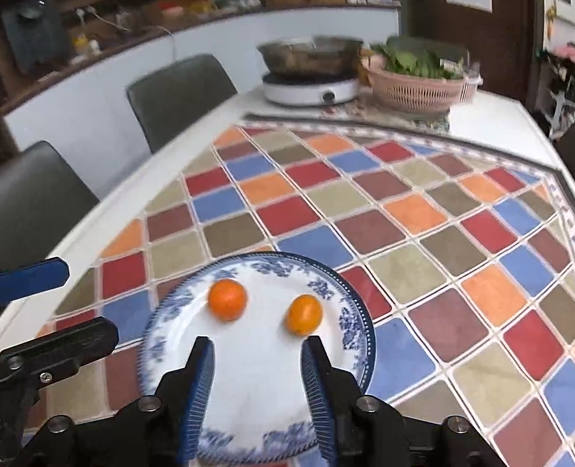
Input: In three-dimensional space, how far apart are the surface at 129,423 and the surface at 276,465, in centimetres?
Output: 18.8 cm
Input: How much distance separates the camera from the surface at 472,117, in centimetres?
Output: 64.3 cm
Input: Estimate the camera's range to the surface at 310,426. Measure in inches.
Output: 8.1 in
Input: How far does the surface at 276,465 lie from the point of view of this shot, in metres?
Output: 0.192 m
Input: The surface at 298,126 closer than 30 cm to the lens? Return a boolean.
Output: False
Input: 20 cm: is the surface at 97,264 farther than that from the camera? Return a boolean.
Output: True
